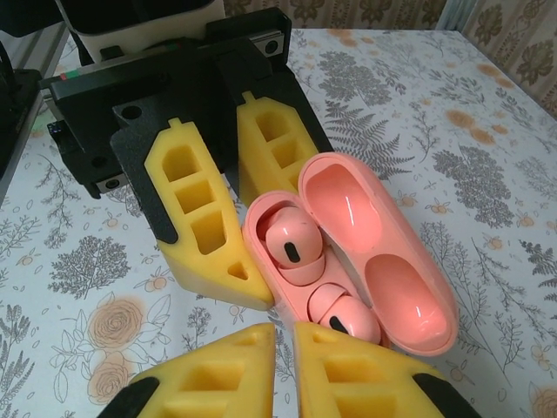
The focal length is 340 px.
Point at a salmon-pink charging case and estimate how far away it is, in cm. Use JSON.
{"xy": [378, 259], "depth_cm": 8.9}
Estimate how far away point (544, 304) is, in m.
0.30
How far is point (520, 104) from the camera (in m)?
0.52
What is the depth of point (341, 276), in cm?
9.7
